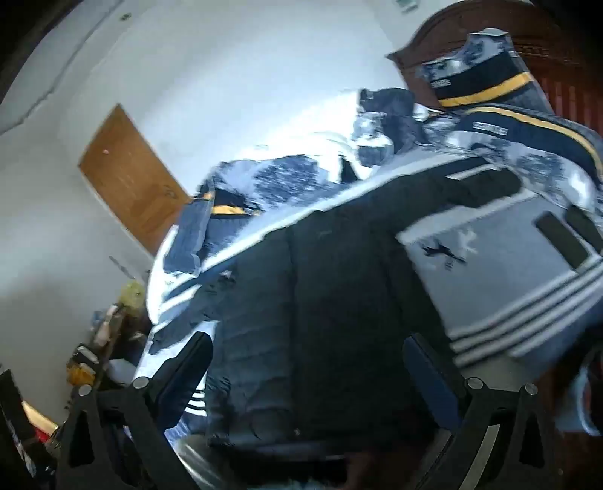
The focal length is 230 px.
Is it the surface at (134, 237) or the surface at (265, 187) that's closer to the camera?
Comparing the surface at (134, 237) with the surface at (265, 187), the nearer to the camera is the surface at (265, 187).

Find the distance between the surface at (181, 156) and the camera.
In this image, the depth of the surface at (181, 156) is roughly 69.8 inches.

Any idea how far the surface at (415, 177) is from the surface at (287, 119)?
The actual distance between the surface at (415, 177) and the surface at (287, 119) is close to 29.9 inches.

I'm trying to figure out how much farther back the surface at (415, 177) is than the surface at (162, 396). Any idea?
The front-to-back separation from the surface at (162, 396) back to the surface at (415, 177) is 20.1 inches.

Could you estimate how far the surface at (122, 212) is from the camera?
Measured from the camera, the surface at (122, 212) is 79.6 inches away.

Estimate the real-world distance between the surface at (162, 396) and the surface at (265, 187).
Between the surface at (162, 396) and the surface at (265, 187), the distance is 38.7 inches.

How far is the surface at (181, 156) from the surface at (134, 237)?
A straight line from the surface at (181, 156) to the surface at (134, 237) would be 49.9 inches long.

